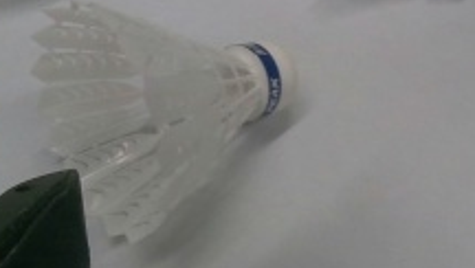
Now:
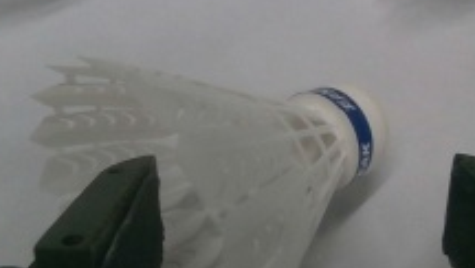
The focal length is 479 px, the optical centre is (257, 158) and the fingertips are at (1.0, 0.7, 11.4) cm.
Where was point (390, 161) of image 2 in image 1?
[304, 106]
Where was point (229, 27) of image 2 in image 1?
[187, 13]
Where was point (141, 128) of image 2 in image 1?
[111, 69]
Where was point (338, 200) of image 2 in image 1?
[262, 132]
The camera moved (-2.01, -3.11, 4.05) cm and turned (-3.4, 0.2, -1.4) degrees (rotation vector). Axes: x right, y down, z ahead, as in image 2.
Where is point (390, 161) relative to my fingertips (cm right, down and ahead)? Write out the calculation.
In image 1: (304, 106)
Lens distortion: small
Without the rotation = (304, 106) rotated by (3.4, -0.2, 1.4) degrees = (304, 78)
Disparity in x = 304 - 390 = -86 px
Pixels from centre = 304 - 257 = 47 px
Depth = (focal length * move right - pixels from centre * move ahead) / disparity = (479 * (-2.01) - 47 * 4.05) / (-86) = (-962.79 - 190.35) / (-86) = -1153.14 / (-86) = 13.4 cm
Right of the camera = (x - centre x) * depth / focal length = (390 - 257) * 13.4 / 479 = 3.7 cm
Down from the camera = (y - centre y) * depth / focal length = (161 - 158) * 13.4 / 479 = 0.1 cm
From the fingertips = (right, down, depth) - fingertips = (3.7, 0.1, 13.4) - (1.0, 0.7, 11.4) = (2.7, -0.6, 2.0) cm
Is that point where the fingertips would close? no
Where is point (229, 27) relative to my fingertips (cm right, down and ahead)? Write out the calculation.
In image 1: (187, 13)
Lens distortion: small
Without the rotation = (187, 13) rotated by (3.4, -0.2, 1.4) degrees = (188, -20)
Disparity in y = -20 - 27 = -47 px
Pixels from centre = -20 - 158 = -178 px
Depth = (focal length * move down - pixels from centre * move ahead) / disparity = (479 * (-3.11) - (-178) * 4.05) / (-47) = (-1489.69 - (-720.9)) / (-47) = -768.79 / (-47) = 16.4 cm
Right of the camera = (x - centre x) * depth / focal length = (229 - 257) * 16.4 / 479 = -1.0 cm
Down from the camera = (y - centre y) * depth / focal length = (27 - 158) * 16.4 / 479 = -4.5 cm
From the fingertips = (right, down, depth) - fingertips = (-1.0, -4.5, 16.4) - (1.0, 0.7, 11.4) = (-2.0, -5.2, 5.0) cm
Is that point where the fingertips would close? no
